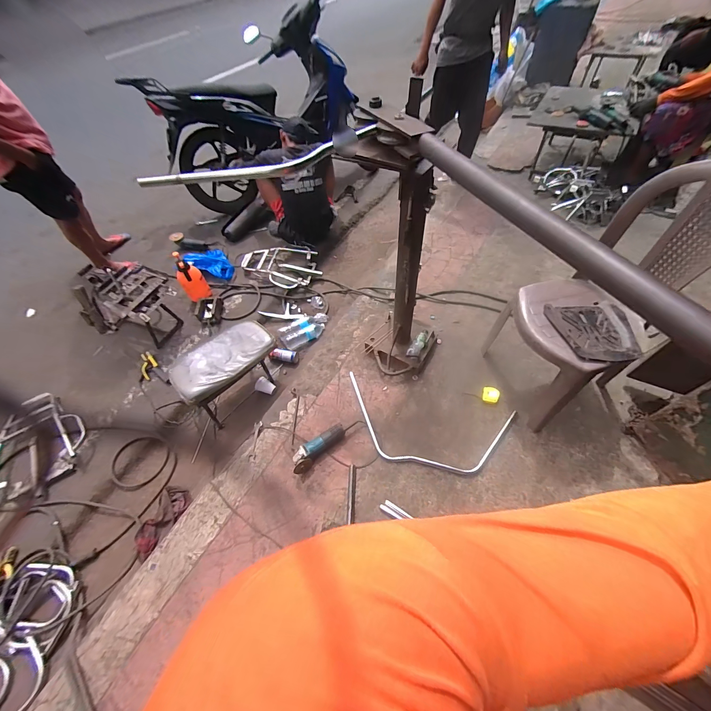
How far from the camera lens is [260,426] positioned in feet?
4.718

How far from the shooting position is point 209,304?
1960 millimetres

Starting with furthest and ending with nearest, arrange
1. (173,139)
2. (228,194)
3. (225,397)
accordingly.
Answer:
1. (228,194)
2. (173,139)
3. (225,397)

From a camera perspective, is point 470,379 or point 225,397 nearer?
point 470,379

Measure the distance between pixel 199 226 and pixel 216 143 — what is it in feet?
1.990

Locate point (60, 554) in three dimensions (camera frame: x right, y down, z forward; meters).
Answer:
(-1.224, 0.824, 1.288)

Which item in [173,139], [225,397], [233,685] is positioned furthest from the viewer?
[173,139]

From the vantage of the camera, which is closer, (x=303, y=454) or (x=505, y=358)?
(x=303, y=454)

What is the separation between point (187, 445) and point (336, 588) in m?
1.708

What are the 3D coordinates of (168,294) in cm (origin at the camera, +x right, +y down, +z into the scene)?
(-105.5, -34.6, 174.8)

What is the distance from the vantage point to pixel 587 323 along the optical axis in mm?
1093

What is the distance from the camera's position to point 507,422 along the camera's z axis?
1.324m

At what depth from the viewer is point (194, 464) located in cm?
153.7

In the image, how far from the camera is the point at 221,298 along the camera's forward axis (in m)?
2.010

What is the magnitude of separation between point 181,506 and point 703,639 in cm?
161.1

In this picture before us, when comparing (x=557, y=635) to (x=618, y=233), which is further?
(x=618, y=233)

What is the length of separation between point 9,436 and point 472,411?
227.2 centimetres

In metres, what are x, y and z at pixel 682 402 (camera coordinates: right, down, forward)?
(1.159, 0.167, 1.100)

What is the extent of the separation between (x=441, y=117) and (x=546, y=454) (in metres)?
2.282

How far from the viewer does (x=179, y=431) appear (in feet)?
5.285

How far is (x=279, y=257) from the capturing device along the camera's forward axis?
2161 mm

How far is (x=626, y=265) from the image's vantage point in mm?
443

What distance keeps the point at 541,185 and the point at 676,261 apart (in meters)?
1.634
